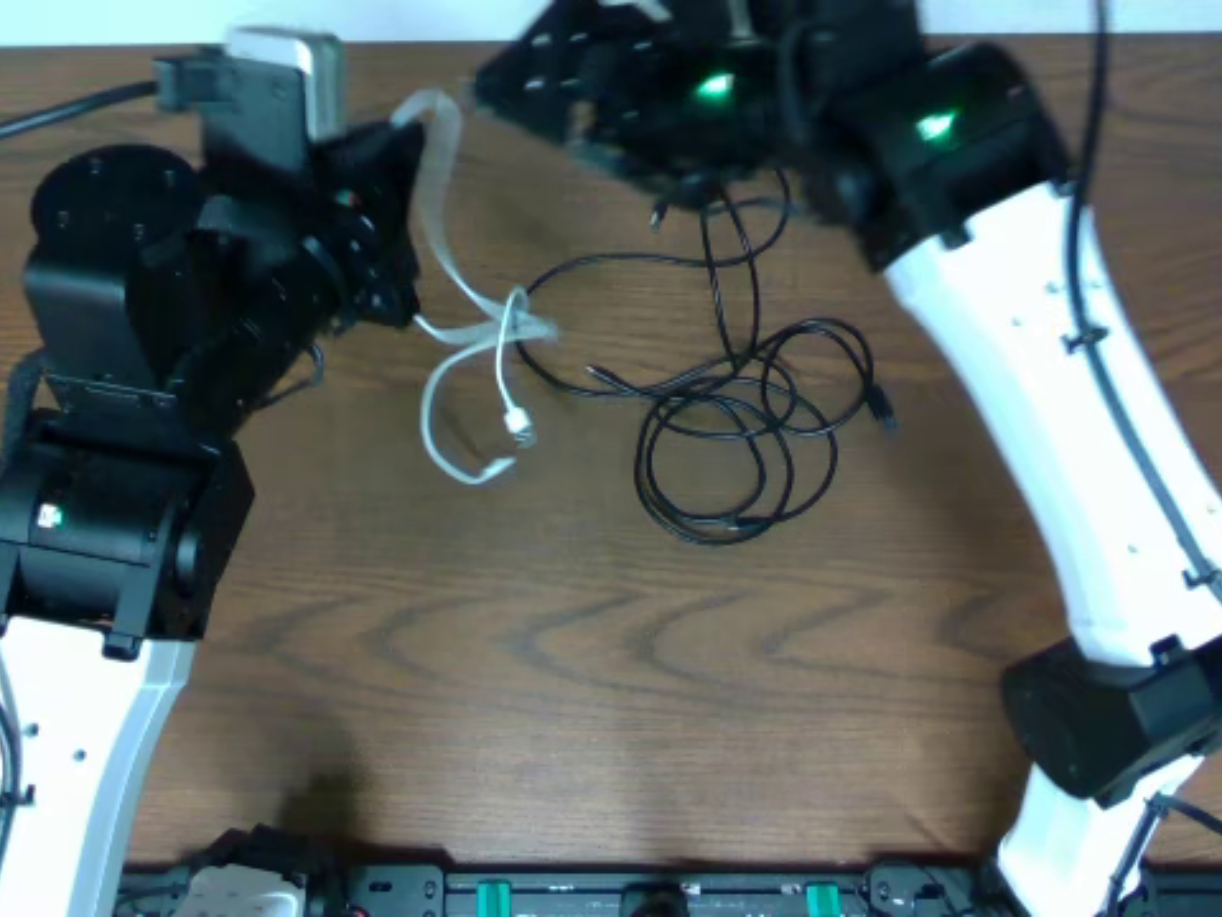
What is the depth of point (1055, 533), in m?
0.463
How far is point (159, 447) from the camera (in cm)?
44.1
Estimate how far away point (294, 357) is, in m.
0.494
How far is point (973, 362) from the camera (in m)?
0.463
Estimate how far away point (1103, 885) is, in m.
0.617
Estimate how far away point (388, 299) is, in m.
0.513
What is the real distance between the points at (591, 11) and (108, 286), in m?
0.280
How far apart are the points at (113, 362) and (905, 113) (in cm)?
30.2
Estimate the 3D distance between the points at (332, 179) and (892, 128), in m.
0.230
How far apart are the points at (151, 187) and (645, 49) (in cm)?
25.2
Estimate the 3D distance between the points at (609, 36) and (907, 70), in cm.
14.7
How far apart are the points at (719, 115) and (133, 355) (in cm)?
28.5
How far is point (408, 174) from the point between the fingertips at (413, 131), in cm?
2.6
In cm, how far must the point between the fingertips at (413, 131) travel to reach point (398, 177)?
2.8
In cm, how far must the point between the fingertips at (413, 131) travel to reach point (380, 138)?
4.2
